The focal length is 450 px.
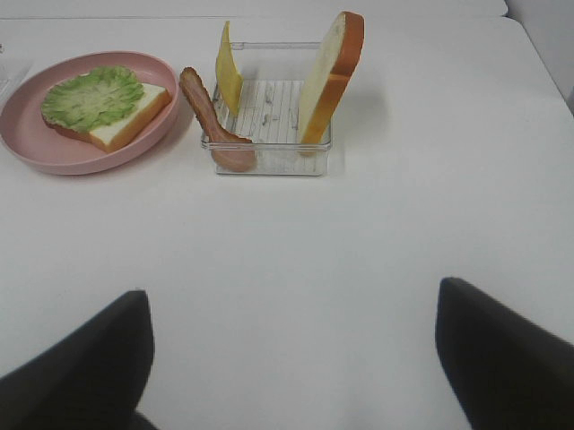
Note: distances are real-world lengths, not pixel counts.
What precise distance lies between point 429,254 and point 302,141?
172 mm

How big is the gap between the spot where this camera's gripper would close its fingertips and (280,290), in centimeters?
27.6

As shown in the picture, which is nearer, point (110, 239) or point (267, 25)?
point (110, 239)

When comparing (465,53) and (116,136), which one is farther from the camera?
(465,53)

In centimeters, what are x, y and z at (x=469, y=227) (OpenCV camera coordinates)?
(17.3, 2.7, 42.8)

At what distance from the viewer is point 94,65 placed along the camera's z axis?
59.2 centimetres

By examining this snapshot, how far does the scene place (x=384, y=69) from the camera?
59.5 centimetres

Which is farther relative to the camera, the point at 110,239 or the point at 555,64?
the point at 555,64

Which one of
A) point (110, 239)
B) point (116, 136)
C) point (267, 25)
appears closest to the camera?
point (110, 239)

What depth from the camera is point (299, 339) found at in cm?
36.2

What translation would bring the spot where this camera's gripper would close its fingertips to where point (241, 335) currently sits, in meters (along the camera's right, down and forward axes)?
(-0.037, 0.081, 0.247)

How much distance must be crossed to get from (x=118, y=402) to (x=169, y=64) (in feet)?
1.919

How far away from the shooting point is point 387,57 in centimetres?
61.1

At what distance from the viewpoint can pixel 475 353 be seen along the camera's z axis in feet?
0.327

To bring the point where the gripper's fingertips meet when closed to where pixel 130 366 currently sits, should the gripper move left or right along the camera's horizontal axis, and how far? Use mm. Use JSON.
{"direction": "left", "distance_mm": 36}

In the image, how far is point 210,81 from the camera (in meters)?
0.593

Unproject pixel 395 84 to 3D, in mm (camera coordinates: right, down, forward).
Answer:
(139, -146, 573)

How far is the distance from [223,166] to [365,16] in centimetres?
36.9

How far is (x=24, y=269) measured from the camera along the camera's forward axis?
16.42 inches

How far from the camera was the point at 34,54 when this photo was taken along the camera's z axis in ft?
2.121

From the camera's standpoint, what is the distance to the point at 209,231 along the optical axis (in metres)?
0.436

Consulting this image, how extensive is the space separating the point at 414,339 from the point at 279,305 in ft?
0.370

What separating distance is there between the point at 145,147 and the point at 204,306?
0.204 metres

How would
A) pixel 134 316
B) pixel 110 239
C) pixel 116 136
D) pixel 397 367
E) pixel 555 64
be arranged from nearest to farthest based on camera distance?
pixel 134 316
pixel 397 367
pixel 110 239
pixel 116 136
pixel 555 64

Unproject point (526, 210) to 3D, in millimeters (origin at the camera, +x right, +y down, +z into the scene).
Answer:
(232, 11, 438)

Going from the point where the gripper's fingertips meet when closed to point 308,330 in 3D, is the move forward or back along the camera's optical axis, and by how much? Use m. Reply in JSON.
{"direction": "forward", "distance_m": 0.247}

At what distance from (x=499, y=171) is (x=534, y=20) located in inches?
11.19
